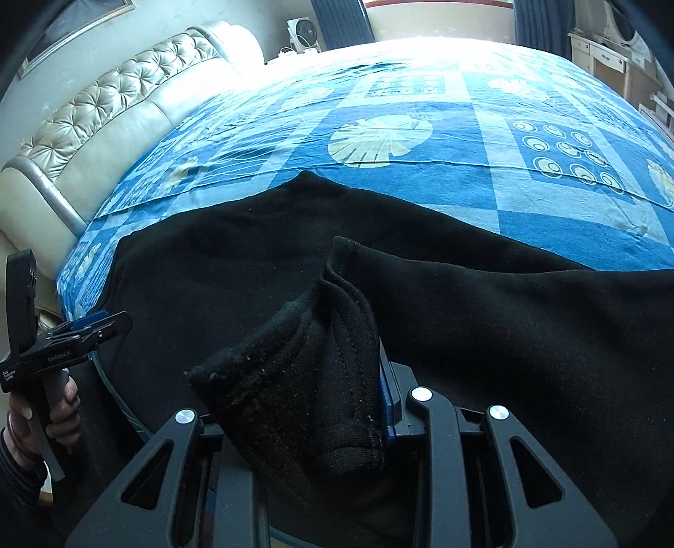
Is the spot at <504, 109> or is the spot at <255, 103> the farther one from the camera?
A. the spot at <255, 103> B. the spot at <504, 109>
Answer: A
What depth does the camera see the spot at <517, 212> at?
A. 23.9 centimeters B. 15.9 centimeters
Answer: B
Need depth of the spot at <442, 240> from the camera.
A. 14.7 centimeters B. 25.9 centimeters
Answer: A
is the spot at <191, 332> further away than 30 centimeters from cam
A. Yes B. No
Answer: B
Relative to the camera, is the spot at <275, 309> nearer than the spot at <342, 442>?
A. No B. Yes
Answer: A
